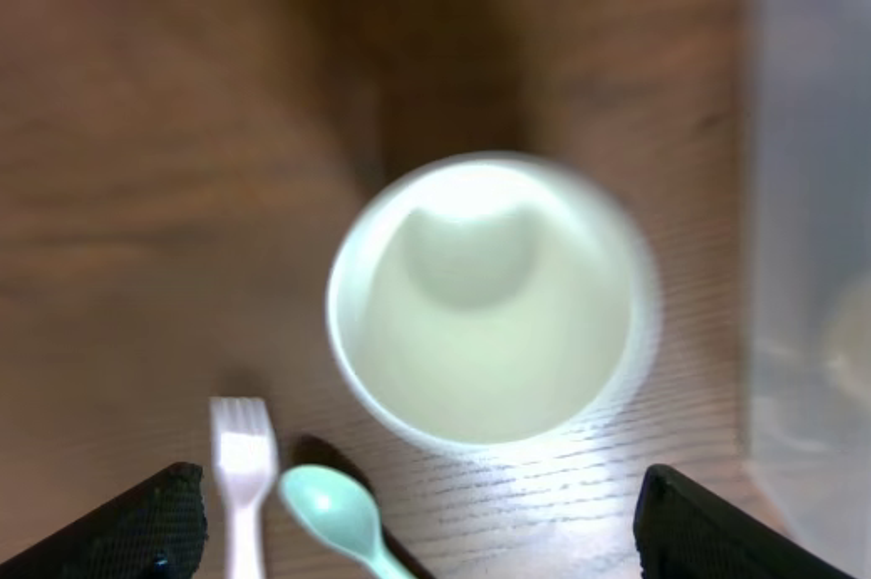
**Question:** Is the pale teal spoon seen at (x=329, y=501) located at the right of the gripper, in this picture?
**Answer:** no

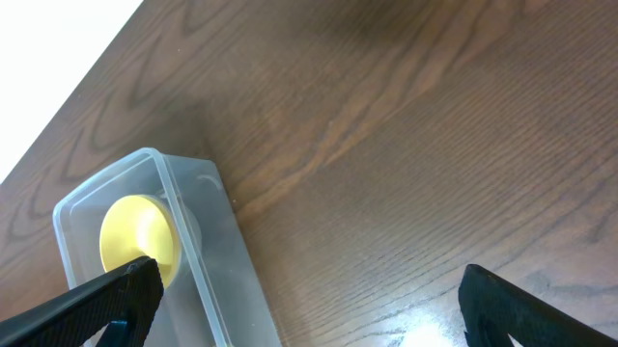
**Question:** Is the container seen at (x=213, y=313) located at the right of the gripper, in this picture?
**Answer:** no

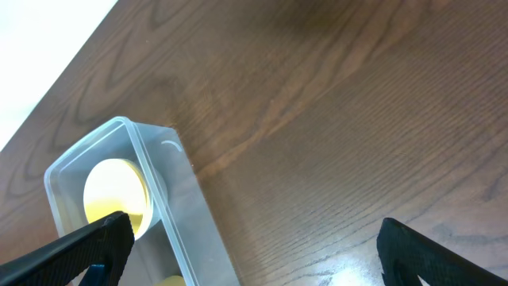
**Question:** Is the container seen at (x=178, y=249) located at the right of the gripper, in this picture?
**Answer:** no

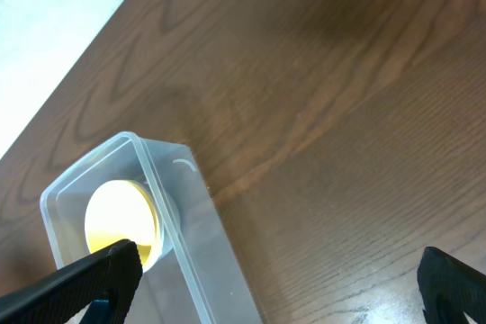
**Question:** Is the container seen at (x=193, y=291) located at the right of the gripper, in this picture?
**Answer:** no

